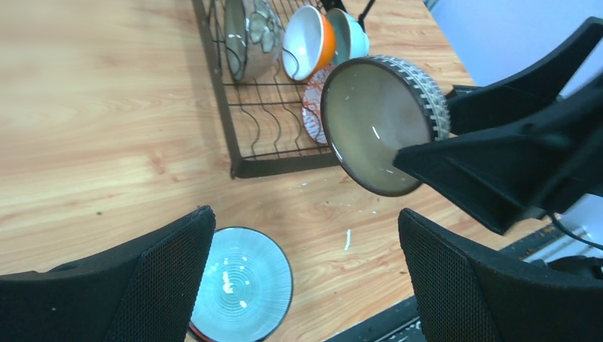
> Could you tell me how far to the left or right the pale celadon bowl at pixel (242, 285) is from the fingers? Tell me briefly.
2.8 inches to the left, roughly.
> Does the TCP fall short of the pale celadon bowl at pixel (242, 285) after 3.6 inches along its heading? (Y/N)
N
